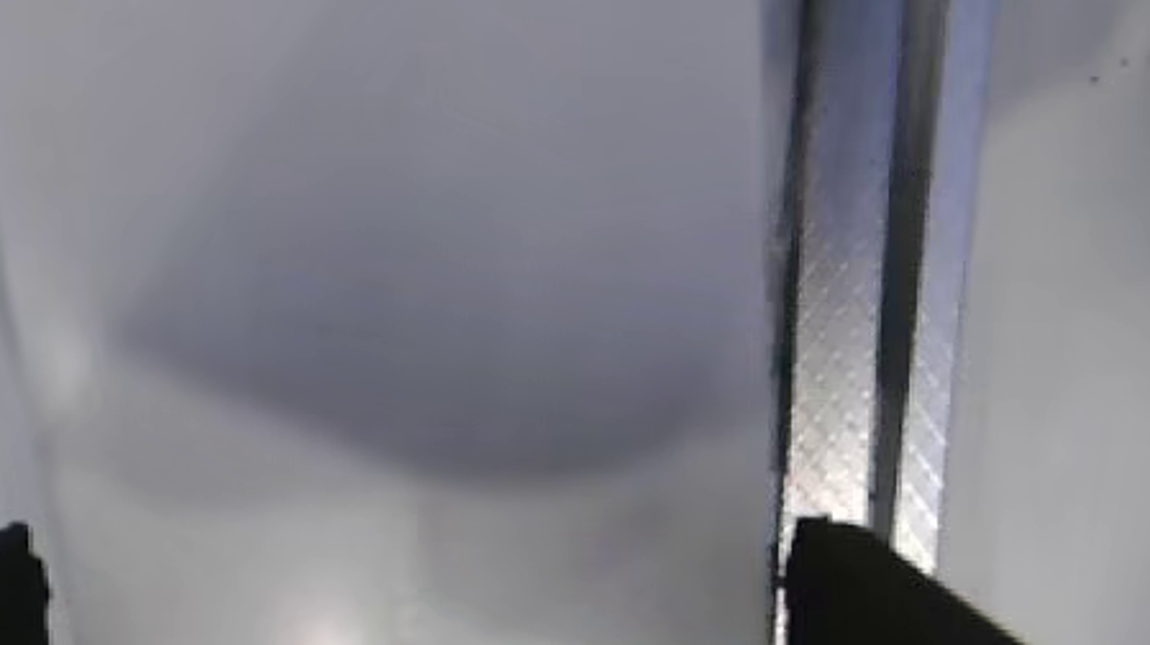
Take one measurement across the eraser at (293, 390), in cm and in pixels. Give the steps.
Real size ≈ 8.5 cm
Endpoints: (35, 398), (770, 378)
Size in pixels = √((770 - 35)² + (398 - 378)²) = 735 px
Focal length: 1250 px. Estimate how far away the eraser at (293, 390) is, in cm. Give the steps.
Depth = focal length × real size / size in pixels = 1250 × 8.5 / 735 = 14.5 cm
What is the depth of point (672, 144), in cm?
13.6
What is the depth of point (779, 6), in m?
0.13
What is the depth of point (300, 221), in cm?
13.4
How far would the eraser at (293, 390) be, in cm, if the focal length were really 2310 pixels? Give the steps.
Depth = focal length × real size / size in pixels = 2310 × 8.5 / 735 = 26.7 cm
